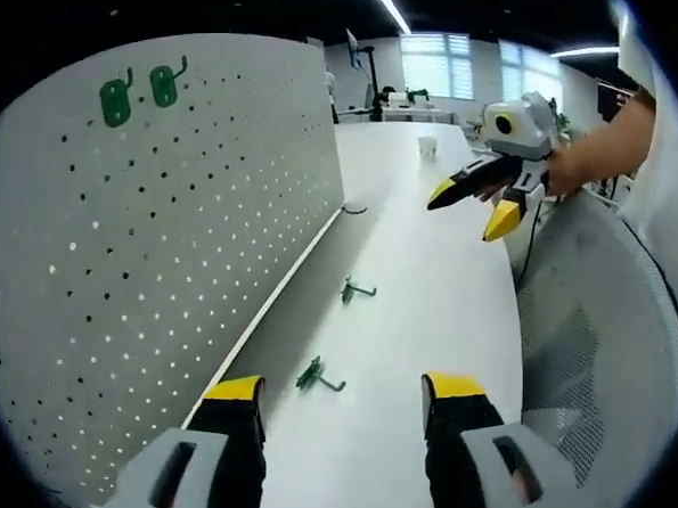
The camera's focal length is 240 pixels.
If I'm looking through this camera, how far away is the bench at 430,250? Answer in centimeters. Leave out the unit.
39.1
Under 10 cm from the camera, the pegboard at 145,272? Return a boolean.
False
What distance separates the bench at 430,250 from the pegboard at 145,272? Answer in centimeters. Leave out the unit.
39.9
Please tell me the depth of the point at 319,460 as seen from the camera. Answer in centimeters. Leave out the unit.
16.7
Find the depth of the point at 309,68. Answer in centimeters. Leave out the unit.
32.9
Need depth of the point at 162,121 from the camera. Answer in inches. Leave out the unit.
5.8
